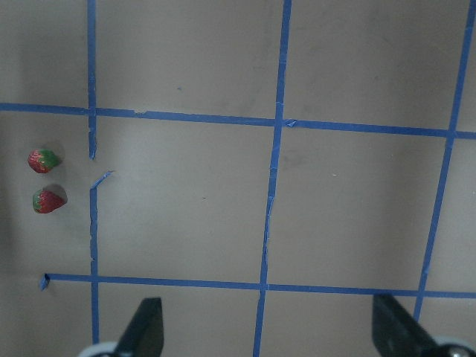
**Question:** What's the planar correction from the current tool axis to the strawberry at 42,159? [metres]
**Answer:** 0.261 metres to the left / 0.054 metres up

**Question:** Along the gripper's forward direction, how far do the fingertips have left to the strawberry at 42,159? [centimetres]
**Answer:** 27.4 centimetres

